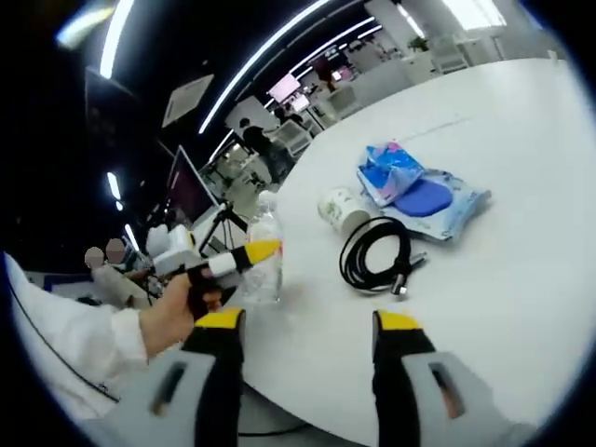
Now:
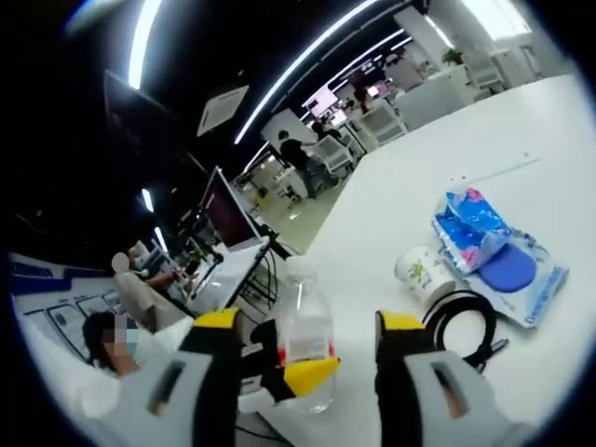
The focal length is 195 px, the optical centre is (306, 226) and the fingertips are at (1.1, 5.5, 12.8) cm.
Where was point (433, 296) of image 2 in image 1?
[347, 226]
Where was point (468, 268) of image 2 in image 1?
[384, 201]
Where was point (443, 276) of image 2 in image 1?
[352, 207]
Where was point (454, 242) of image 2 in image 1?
[373, 183]
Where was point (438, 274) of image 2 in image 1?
[347, 206]
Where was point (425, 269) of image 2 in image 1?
[337, 205]
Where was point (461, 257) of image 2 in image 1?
[378, 194]
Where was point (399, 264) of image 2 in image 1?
[321, 207]
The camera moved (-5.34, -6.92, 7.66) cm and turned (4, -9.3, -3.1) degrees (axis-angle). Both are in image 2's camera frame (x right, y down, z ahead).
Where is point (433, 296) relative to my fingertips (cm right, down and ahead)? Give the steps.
In image 1: (347, 226)
Lens distortion: too large to triangulate
Depth ~ 20.2 cm
Right of the camera ~ 16.4 cm
Down from the camera ~ 9.1 cm
From the fingertips = (right, down, depth) - fingertips = (16.4, 9.1, 20.2) - (1.1, 5.5, 12.8) = (15.3, 3.6, 7.4) cm
Between the fingers? no
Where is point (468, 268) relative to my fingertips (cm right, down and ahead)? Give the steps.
In image 1: (384, 201)
Lens distortion: too large to triangulate
Depth ~ 19.5 cm
Right of the camera ~ 22.3 cm
Down from the camera ~ 5.8 cm
From the fingertips = (right, down, depth) - fingertips = (22.3, 5.8, 19.5) - (1.1, 5.5, 12.8) = (21.2, 0.3, 6.7) cm
Between the fingers? no
